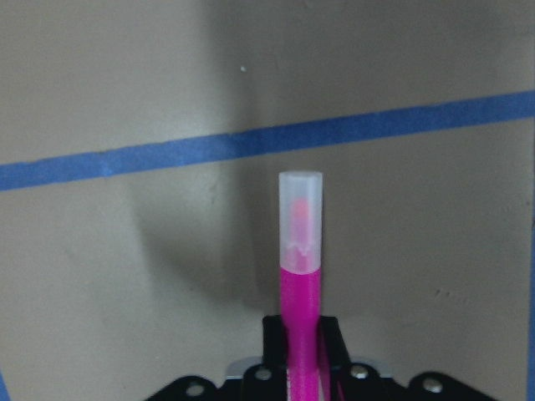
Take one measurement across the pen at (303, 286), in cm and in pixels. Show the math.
Real size ≈ 1.4 cm
Endpoints: (281, 286), (319, 286)
Size in the image = 319 - 281 = 38 px
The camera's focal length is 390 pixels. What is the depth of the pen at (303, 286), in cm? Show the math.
Distance from the camera = focal length · real size / size in the image = 390 · 1.4 / 38 = 14.4 cm
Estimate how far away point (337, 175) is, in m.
0.15
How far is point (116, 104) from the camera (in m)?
0.15
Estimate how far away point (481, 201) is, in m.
0.16
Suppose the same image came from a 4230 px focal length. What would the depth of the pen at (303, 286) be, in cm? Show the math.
Distance from the camera = focal length · real size / size in the image = 4230 · 1.4 / 38 = 155.8 cm
